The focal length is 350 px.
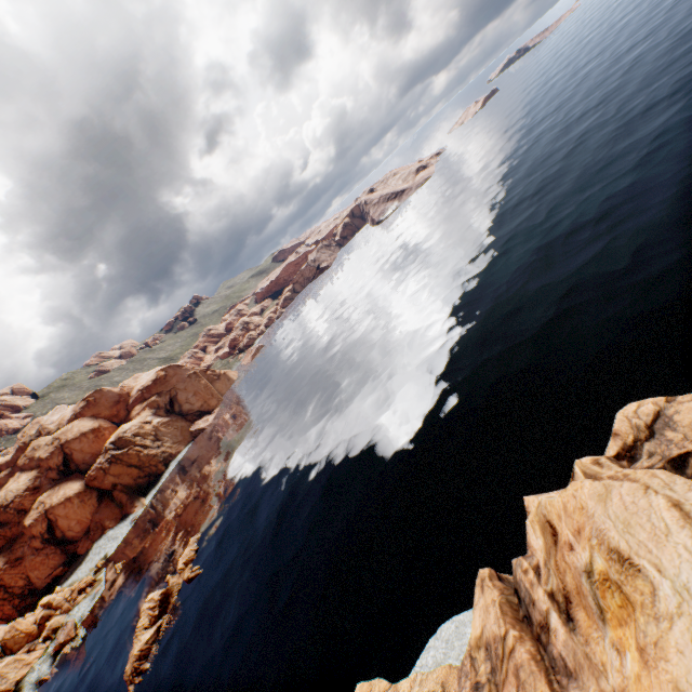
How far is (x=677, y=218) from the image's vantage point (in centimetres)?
3150

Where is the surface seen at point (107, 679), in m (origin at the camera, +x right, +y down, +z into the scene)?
(-29.05, 40.64, 42.16)

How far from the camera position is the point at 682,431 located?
997cm

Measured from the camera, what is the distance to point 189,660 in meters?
34.6

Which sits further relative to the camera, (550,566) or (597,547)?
(550,566)

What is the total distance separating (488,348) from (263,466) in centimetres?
3808

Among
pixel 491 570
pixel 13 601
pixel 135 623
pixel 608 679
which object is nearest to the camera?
pixel 608 679

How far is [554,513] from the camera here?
375 inches

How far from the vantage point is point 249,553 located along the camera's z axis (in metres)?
40.5

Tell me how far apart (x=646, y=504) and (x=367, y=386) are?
142 ft

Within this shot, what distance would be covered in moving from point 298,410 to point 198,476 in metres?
30.3

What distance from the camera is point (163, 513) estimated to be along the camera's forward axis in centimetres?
7119

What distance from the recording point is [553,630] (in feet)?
25.6

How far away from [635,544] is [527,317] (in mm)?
33744

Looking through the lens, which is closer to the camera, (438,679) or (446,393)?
(438,679)

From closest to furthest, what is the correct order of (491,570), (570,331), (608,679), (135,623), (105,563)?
(608,679) < (491,570) < (570,331) < (135,623) < (105,563)

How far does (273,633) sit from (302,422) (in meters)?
29.1

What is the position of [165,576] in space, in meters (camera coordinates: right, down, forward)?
(-26.36, 33.80, 50.66)

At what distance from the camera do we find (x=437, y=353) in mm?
43125

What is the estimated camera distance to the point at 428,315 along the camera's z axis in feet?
171

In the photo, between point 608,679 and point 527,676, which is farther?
point 527,676

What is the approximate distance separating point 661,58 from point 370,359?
7340cm

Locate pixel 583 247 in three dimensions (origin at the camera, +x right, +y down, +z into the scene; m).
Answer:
(26.13, -10.89, 38.09)
